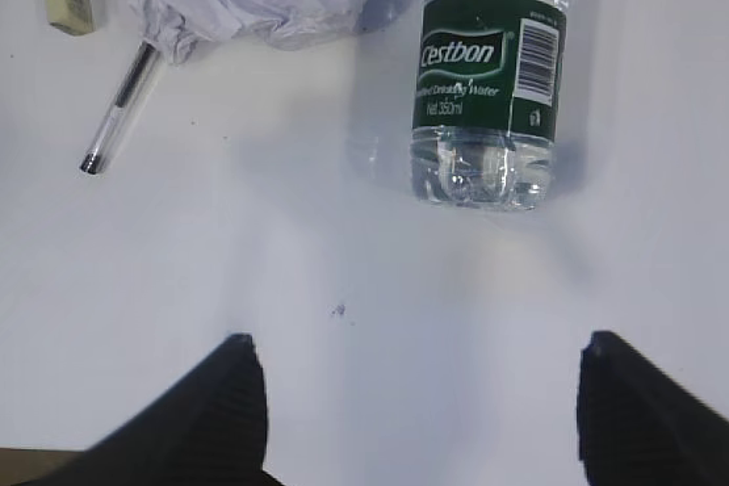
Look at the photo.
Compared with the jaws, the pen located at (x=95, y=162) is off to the left.
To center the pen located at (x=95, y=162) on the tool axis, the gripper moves 16.0 cm left and 3.9 cm down.
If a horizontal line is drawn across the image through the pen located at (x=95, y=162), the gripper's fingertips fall below it.
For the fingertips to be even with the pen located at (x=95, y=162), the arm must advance 21.9 cm.
